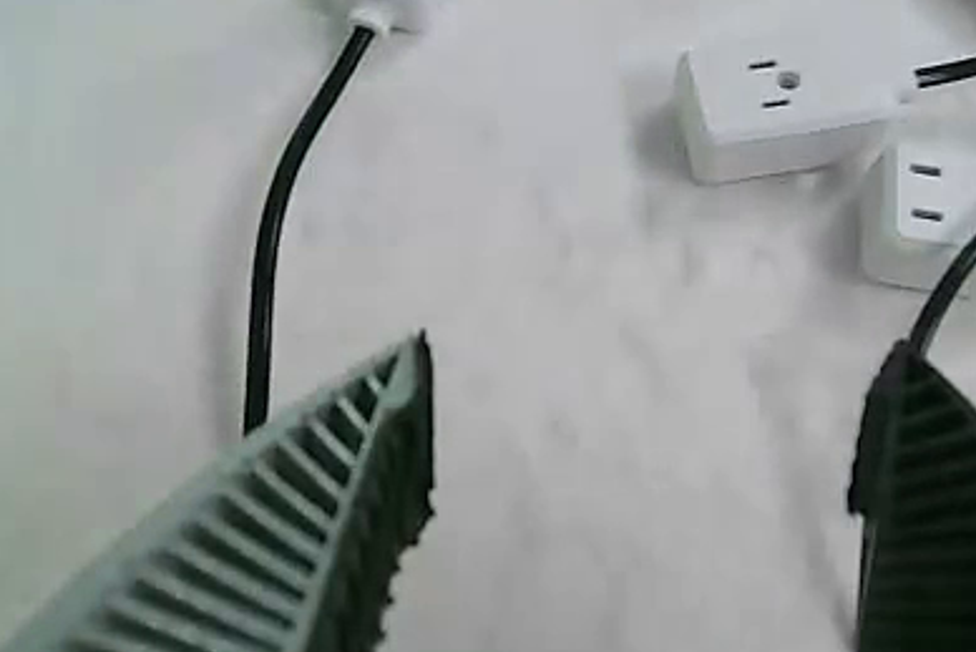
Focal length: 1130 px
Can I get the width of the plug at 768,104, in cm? 3.1 cm
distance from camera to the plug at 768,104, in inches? 10.9 in
